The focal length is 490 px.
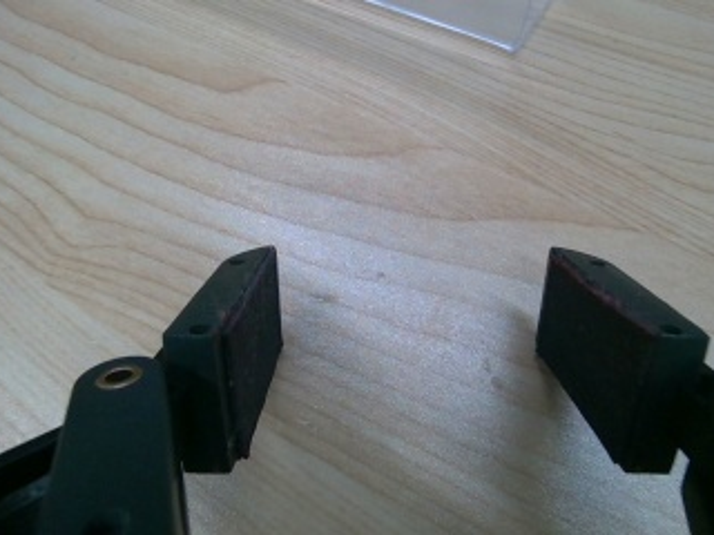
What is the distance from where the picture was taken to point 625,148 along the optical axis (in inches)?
5.34

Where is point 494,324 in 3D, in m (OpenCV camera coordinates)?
(0.032, 0.013, 0.111)

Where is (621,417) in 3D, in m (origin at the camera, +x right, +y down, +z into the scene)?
(0.040, 0.023, 0.071)

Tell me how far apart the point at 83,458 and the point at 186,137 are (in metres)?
0.109

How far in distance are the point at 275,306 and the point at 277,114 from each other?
0.075m

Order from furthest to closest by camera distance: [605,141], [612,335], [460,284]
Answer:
[605,141] → [460,284] → [612,335]

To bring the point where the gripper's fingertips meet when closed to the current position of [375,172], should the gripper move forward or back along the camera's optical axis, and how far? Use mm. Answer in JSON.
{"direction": "forward", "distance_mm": 21}

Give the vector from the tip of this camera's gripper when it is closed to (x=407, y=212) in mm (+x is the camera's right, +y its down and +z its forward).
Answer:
(1, -21, 15)

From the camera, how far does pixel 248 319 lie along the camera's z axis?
7.6 cm

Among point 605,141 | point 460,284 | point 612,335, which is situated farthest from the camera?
point 605,141

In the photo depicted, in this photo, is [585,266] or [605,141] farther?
[605,141]

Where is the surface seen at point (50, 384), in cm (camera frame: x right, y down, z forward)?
(-6.7, 2.6, 10.7)

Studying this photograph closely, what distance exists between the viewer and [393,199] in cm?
12.9

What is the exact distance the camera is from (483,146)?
0.450 ft

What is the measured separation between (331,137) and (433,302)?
5.8cm

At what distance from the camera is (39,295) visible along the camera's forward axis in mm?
118

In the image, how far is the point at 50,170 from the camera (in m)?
0.137

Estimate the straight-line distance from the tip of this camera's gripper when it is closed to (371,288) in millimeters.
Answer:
10

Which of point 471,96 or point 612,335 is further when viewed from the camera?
point 471,96

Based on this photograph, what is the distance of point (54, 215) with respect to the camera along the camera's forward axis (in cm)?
12.9

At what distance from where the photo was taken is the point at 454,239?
12.2cm

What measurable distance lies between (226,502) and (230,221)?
0.066m

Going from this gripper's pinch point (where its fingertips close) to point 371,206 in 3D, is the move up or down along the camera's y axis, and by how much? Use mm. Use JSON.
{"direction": "up", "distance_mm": 23}

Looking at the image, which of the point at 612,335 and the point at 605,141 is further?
the point at 605,141

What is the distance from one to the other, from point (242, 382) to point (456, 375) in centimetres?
5.2

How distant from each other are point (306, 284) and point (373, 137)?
5.0 cm

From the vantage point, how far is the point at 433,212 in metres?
0.126
